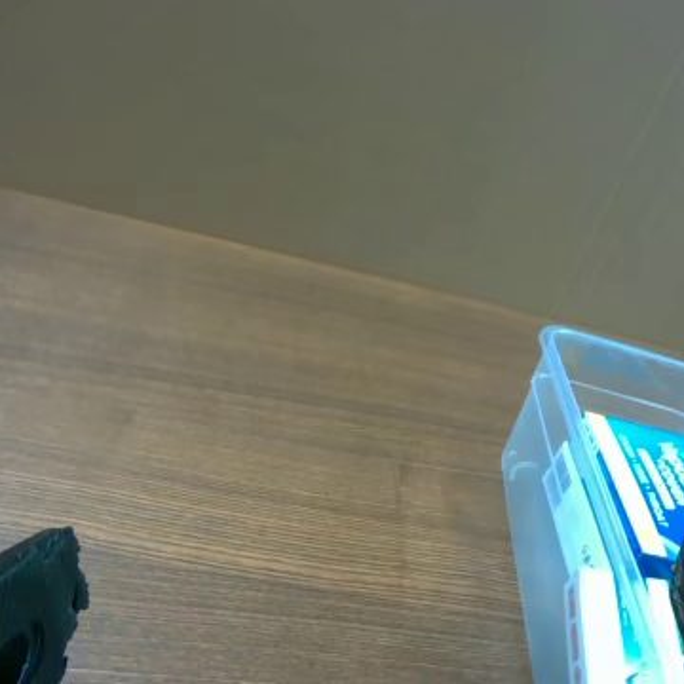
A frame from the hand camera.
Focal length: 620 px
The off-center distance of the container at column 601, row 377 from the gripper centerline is 140mm to the right.
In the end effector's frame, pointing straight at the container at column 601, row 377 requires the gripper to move down.
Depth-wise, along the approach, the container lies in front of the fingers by 273mm.
